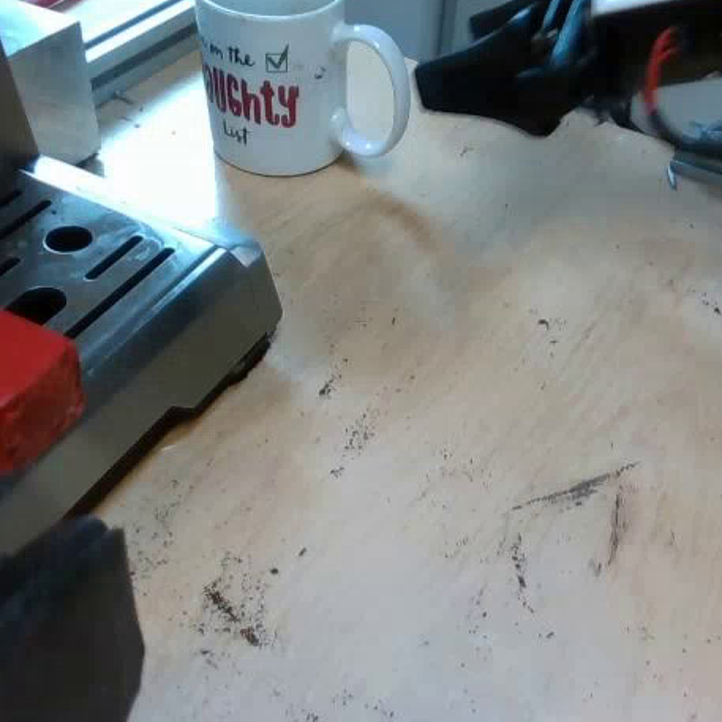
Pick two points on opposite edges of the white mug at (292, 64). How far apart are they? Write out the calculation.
Physical size ≈ 10.6 cm
Edge pixels: (205, 76), (398, 51)
Size in pixels = √((398 − 205)² + (76 − 51)²) = 195 px
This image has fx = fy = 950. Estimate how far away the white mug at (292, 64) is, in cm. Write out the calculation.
Distance = focal length × physical size ÷ size in pixels = 950 × 10.6 ÷ 195 = 51.6 cm
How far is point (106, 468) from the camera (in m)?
0.360
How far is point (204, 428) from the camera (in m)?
0.408
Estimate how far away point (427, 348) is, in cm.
46.0
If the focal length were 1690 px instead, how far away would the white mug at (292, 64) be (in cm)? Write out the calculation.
Distance = focal length × physical size ÷ size in pixels = 1690 × 10.6 ÷ 195 = 91.9 cm
